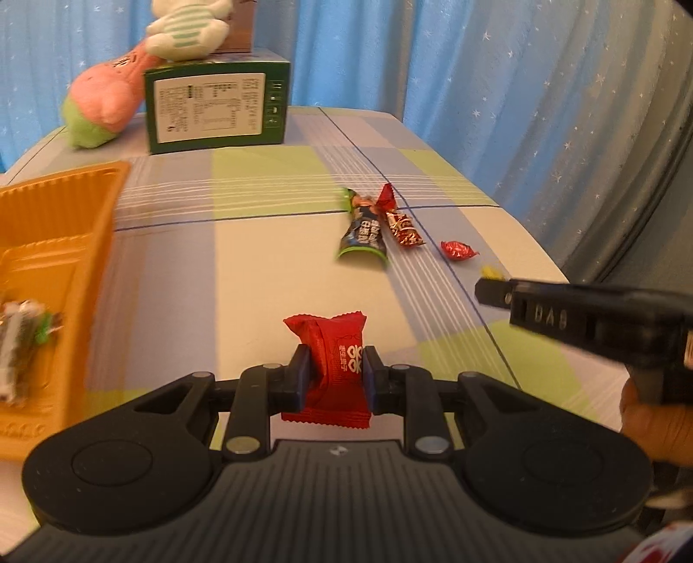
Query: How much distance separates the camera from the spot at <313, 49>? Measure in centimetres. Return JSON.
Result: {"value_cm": 63.3}
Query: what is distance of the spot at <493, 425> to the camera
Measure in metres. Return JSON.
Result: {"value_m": 0.063}
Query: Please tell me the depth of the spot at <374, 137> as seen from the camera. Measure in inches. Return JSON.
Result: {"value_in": 20.8}
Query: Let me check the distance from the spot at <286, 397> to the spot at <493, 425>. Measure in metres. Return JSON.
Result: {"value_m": 0.060}
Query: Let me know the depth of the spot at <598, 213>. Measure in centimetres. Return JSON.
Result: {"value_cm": 79.1}
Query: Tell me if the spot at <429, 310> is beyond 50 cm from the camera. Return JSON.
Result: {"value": false}
